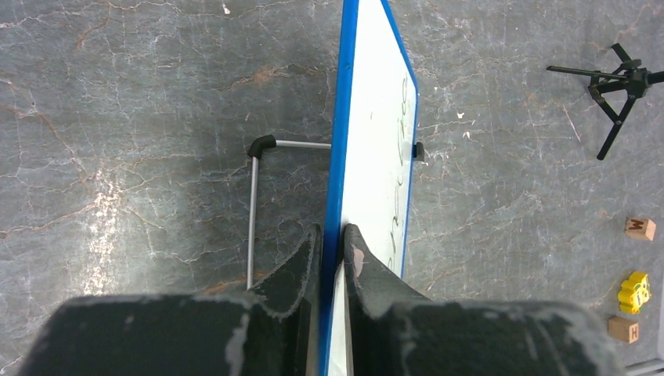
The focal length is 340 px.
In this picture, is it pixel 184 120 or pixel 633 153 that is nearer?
pixel 184 120

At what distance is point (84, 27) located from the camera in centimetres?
22.7

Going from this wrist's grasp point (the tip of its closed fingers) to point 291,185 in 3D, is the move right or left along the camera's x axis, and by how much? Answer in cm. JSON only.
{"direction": "left", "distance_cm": 3.8}

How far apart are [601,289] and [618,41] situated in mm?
409

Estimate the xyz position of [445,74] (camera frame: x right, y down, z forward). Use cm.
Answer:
(12.1, -12.9, 37.7)

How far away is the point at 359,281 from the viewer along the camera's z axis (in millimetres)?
84

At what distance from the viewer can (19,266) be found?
8.51 inches

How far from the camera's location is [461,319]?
3.3 cm

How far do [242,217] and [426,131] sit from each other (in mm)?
214

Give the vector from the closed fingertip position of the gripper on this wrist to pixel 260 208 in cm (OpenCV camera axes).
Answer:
(-6.3, -0.2, 13.7)

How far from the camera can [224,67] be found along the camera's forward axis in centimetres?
26.9

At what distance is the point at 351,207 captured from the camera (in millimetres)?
146

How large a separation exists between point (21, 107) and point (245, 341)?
0.894 feet

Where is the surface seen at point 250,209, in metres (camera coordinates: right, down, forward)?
(-0.072, 0.017, 0.282)

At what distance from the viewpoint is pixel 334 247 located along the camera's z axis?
0.111 m

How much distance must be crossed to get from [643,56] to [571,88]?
23.4cm

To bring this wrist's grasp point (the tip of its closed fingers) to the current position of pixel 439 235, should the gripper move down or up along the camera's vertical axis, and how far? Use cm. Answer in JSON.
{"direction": "down", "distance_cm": 3.4}

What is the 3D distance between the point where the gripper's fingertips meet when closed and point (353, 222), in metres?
0.010

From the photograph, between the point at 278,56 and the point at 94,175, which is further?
the point at 278,56

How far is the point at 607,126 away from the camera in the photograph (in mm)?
542

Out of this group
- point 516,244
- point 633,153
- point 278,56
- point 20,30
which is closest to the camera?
point 20,30

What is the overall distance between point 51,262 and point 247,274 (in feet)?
0.432

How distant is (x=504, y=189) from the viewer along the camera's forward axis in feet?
1.413

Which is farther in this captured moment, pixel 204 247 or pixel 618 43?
pixel 618 43

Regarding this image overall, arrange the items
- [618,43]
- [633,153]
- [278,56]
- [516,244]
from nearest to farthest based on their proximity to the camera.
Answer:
1. [278,56]
2. [516,244]
3. [618,43]
4. [633,153]

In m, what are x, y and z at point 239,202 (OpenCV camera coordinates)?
(-0.080, 0.011, 0.278)

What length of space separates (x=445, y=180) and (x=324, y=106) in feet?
0.546
